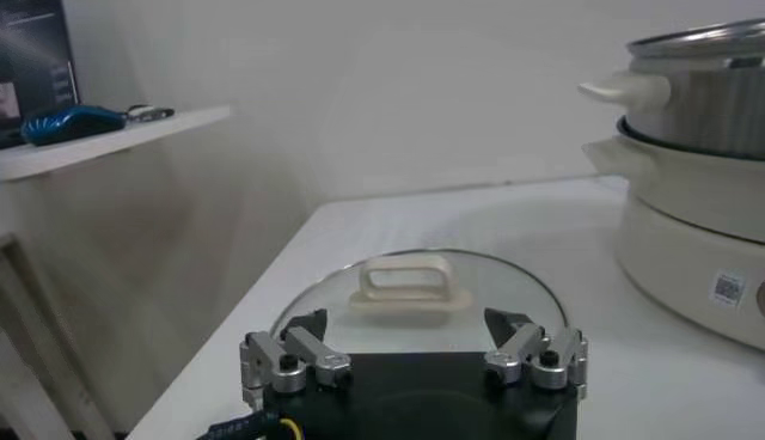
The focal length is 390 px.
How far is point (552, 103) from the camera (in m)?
0.64
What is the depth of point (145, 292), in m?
0.93
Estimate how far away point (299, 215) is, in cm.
79.1
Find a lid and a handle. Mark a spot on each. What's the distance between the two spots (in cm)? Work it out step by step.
Lid: at (404, 301), depth: about 36.7 cm
Handle: at (636, 91), depth: about 29.3 cm
Offset in the image plane: about 24.3 cm
Depth offset = 36.7 - 29.3 = 7.4 cm
Distance = sqrt(offset in the image plane^2 + depth offset^2) = sqrt(24.3^2 + 7.4^2) = 25.4 cm
